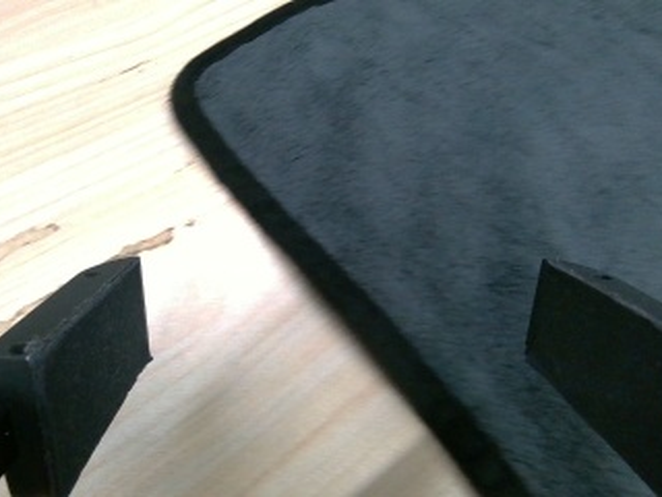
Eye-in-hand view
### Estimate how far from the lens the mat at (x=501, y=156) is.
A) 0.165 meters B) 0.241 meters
A) 0.165 meters

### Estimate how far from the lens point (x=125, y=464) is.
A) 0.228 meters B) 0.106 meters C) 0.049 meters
B) 0.106 meters

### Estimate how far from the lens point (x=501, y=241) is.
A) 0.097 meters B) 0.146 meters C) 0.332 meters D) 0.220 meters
B) 0.146 meters

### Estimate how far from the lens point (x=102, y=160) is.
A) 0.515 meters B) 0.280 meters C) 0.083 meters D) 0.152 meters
D) 0.152 meters

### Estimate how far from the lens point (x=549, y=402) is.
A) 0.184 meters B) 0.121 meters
B) 0.121 meters

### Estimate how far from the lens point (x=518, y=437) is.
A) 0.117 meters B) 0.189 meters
A) 0.117 meters

